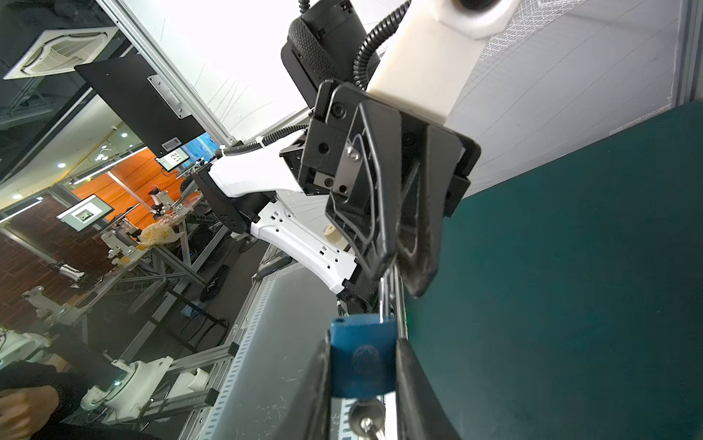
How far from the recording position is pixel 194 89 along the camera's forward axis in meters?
0.615

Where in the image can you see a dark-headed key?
(367, 418)

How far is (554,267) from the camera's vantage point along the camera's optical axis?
17.28 inches

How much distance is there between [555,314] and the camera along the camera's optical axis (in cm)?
38.6

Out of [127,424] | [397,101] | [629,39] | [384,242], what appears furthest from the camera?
[127,424]

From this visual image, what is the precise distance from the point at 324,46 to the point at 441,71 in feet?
0.331

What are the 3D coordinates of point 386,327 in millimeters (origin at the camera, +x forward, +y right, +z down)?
(89, 8, 39)

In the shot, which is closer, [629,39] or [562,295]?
[562,295]

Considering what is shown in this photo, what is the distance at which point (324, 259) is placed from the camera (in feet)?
1.457

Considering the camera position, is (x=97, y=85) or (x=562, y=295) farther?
(x=97, y=85)

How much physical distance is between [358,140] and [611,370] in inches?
16.93

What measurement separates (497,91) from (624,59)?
10.20 inches

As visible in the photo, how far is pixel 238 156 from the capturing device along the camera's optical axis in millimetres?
326

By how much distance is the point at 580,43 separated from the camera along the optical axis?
20.53 inches

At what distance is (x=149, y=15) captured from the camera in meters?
0.540

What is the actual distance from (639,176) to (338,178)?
64.6cm

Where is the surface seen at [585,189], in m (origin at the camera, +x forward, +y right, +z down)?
(0.518, 0.462, -0.044)

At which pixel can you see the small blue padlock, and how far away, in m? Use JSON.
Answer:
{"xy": [361, 358], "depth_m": 0.080}

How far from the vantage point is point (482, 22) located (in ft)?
0.375
